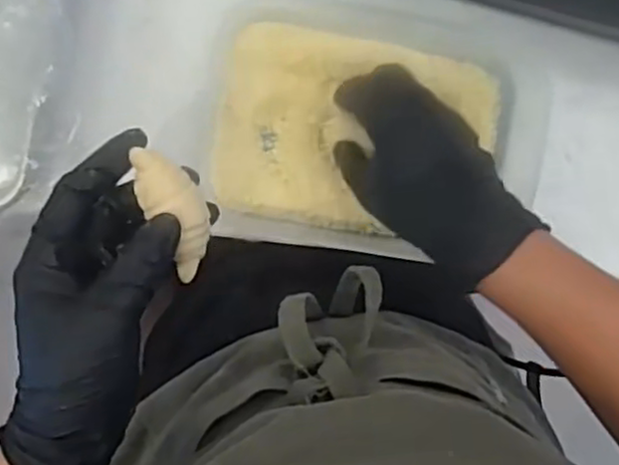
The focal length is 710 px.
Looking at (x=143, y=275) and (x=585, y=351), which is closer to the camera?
(x=143, y=275)

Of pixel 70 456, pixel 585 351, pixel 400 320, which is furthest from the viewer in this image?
pixel 400 320

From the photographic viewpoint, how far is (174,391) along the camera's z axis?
0.471 m

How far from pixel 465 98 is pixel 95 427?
1.099 ft

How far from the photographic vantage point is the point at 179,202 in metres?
0.355

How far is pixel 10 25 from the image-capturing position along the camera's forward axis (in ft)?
1.551

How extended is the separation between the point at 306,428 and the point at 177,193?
0.130 m

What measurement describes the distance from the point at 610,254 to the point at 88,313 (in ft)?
1.333

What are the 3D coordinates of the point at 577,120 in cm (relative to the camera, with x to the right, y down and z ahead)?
(20.1, -8.3, 52.8)

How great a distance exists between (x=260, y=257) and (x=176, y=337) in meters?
0.082

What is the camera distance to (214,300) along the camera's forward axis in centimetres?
51.0

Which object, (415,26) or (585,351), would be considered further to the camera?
(415,26)

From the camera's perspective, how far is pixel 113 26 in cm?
48.9

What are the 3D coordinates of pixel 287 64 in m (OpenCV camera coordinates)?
(-0.016, -0.117, 0.495)

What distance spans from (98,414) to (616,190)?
41.4 centimetres

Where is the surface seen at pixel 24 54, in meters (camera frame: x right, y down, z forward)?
(-0.188, -0.118, 0.471)

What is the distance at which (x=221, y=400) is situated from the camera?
0.398 m

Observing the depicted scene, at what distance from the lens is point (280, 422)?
1.105 feet

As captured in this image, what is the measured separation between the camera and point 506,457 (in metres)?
0.308

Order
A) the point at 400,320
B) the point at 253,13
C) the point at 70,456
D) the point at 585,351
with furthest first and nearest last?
the point at 253,13 → the point at 400,320 → the point at 585,351 → the point at 70,456

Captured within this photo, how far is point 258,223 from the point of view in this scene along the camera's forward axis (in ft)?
1.646

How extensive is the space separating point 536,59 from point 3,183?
14.84 inches
